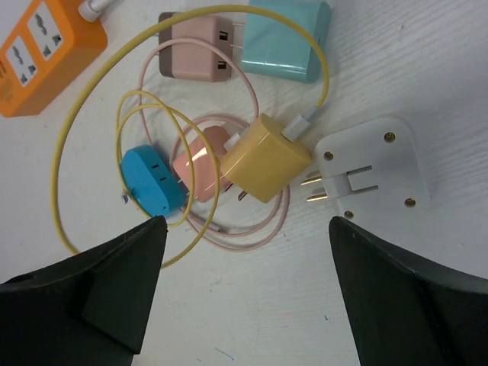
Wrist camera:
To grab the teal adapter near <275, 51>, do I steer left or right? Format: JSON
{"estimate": "right"}

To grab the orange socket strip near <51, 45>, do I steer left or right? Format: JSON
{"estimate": "left"}

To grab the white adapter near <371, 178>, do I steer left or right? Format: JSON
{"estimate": "right"}

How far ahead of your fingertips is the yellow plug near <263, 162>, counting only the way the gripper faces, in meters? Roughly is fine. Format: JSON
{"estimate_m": 0.05}

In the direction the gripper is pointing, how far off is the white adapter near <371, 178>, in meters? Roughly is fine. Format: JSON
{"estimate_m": 0.04}

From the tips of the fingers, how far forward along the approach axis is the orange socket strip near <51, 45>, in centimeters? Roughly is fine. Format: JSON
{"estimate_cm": 16}

